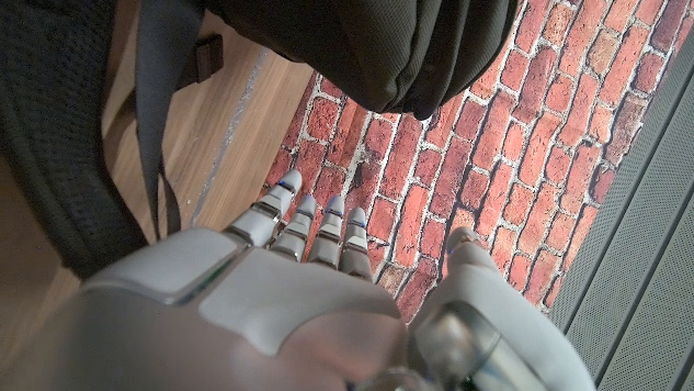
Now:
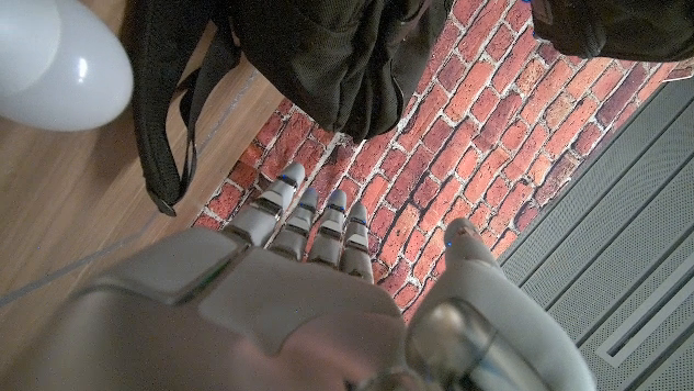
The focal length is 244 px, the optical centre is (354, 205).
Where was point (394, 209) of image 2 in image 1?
[442, 219]
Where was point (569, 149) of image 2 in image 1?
[630, 91]
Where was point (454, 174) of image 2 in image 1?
[501, 158]
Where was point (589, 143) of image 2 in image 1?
[652, 76]
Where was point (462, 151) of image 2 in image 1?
[503, 129]
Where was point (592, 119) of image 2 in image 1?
[647, 48]
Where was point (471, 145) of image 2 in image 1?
[512, 120]
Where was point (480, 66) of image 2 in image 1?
hidden
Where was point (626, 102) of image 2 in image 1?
[681, 18]
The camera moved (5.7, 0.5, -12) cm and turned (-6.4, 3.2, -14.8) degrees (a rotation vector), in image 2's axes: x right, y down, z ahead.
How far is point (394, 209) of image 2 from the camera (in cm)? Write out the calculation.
Same point in image 1: (442, 219)
Lens distortion: small
Corrected for the turn = (442, 219) rotated by (6.4, -3.2, 14.8) degrees = (424, 212)
Parallax in x = 424 − 394 = 30 px
Pixels from centre = 424 − 354 = 70 px
Depth = (focal length × move right − pixels from centre × move ahead) ÷ parallax = (244 × 5.7 − 70 × (-12)) ÷ 30 = (1390.8 − (-840)) ÷ 30 = 2230.8 ÷ 30 = 74.4 cm
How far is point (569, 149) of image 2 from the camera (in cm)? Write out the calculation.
Same point in image 1: (630, 91)
Lens distortion: small, but non-square pixels can throw off triangulation
Estimated depth ≈ 77.2 cm
